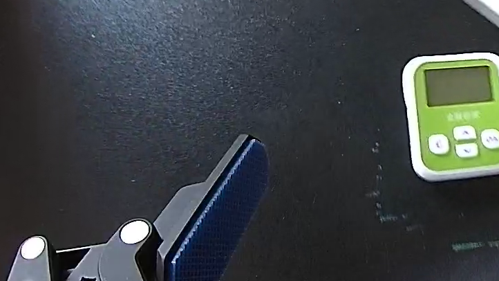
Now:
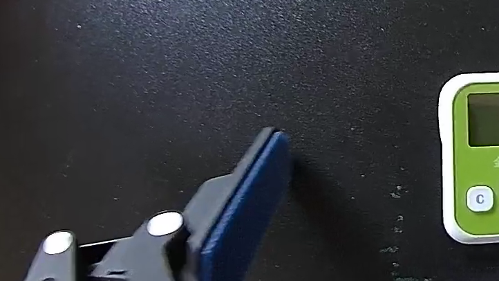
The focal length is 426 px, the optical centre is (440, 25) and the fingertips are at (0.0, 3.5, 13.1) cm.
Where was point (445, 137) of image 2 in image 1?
[409, 102]
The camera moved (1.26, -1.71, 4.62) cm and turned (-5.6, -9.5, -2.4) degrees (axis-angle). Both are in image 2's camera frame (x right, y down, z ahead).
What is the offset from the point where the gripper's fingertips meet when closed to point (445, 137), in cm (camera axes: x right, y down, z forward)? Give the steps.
Match in image 1: (409, 102)
Lens distortion: small
Corrected for the turn = (409, 102) rotated by (5.6, 9.5, 2.4) degrees = (477, 60)
Disparity in y = 60 - 137 = -77 px
Pixels from centre = 60 - 25 = 35 px
Depth = (focal length * move down - pixels from centre * move ahead) / disparity = (426 * (-1.71) - 35 * 4.62) / (-77) = (-728.46 - 161.7) / (-77) = -890.16 / (-77) = 11.6 cm
Right of the camera = (x - centre x) * depth / focal length = (445 - 440) * 11.6 / 426 = 0.1 cm
Down from the camera = (y - centre y) * depth / focal length = (137 - 25) * 11.6 / 426 = 3.0 cm
From the fingertips = (right, down, depth) - fingertips = (0.1, 3.0, 11.6) - (0.0, 3.5, 13.1) = (0.1, -0.5, -1.5) cm
If I closed now, would that point be between the fingertips? yes
